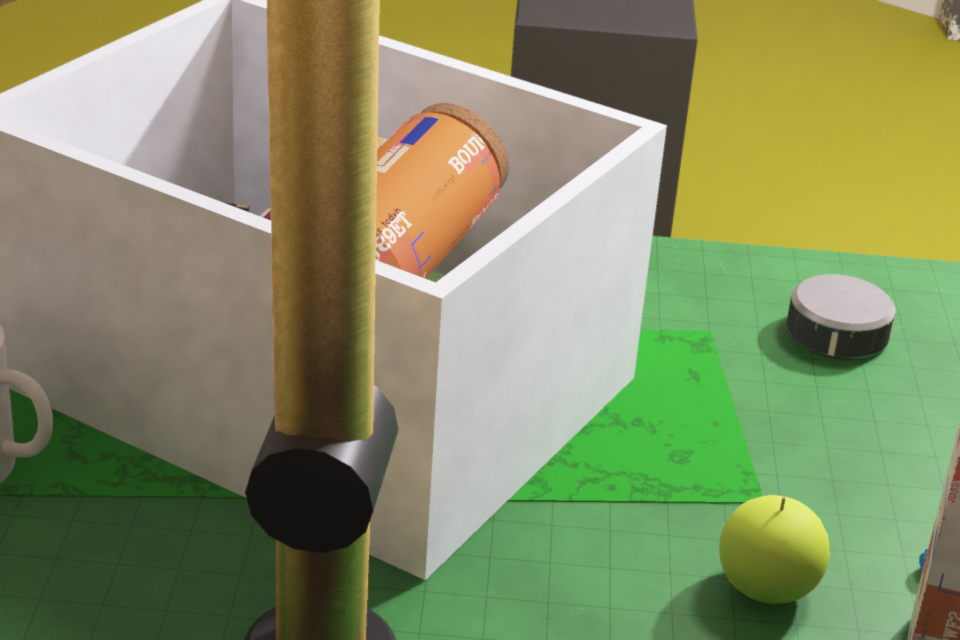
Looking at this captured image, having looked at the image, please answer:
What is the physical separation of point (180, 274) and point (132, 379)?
11.4 centimetres

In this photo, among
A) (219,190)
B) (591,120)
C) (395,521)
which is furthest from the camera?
(219,190)

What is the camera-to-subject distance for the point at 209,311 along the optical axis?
119.5cm

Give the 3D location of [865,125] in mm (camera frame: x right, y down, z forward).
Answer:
(825, -416, 3849)

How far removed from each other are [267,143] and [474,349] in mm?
432

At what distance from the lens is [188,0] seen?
13.775ft

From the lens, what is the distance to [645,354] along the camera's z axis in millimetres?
1447

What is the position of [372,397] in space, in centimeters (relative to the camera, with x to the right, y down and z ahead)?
(-5.9, 4.3, 98.9)

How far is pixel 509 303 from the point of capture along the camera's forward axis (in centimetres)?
116.6

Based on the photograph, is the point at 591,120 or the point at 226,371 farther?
the point at 591,120

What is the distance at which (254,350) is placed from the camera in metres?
1.188

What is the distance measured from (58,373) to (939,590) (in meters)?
0.639

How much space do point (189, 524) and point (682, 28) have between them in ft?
5.933

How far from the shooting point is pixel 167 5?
164.01 inches

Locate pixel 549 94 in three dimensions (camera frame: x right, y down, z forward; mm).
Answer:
(52, -167, 1333)

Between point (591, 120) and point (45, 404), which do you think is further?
point (591, 120)

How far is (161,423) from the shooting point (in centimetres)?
127.3

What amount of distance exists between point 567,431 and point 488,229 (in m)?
0.184

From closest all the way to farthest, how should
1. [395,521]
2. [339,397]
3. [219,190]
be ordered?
1. [339,397]
2. [395,521]
3. [219,190]

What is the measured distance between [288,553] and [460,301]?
0.190 meters

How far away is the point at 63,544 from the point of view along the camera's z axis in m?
1.206

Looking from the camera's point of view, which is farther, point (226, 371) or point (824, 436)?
point (824, 436)

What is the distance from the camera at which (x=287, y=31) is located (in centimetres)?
85.5
